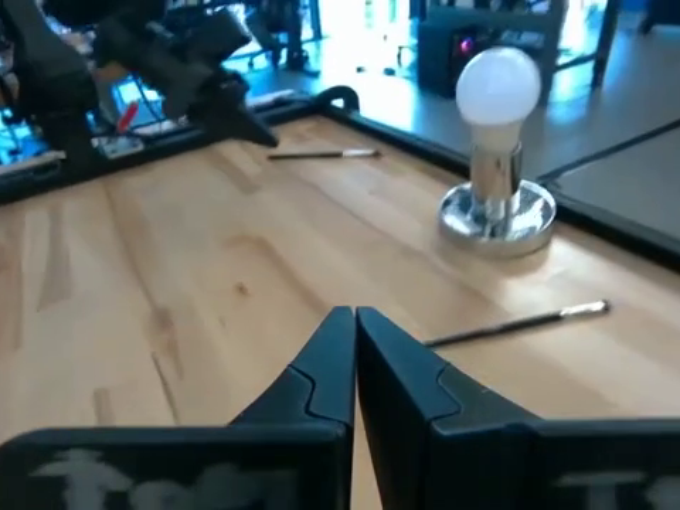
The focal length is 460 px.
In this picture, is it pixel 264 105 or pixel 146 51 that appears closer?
pixel 146 51

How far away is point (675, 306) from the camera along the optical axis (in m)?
0.315

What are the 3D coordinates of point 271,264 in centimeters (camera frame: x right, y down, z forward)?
(-6.2, 0.8, 40.9)

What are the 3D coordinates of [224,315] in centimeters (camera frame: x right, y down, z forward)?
(-9.1, 4.7, 35.7)

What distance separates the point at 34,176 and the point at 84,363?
39.3 cm

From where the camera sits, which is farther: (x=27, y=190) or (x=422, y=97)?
(x=422, y=97)

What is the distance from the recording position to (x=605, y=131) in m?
2.632

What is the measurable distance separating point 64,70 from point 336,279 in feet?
1.456

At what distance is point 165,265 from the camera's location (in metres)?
0.423

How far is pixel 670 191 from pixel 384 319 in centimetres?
238.1

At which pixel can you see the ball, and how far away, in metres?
[499, 88], 0.334 metres

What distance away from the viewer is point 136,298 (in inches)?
15.16

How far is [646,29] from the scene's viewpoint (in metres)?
4.184

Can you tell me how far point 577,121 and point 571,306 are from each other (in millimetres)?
2895

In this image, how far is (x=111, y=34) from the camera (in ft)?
1.385

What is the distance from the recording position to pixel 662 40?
408.4 cm

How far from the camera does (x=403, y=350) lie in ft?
0.266

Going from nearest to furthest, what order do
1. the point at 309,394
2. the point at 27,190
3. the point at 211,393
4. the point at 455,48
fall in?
1. the point at 309,394
2. the point at 211,393
3. the point at 27,190
4. the point at 455,48
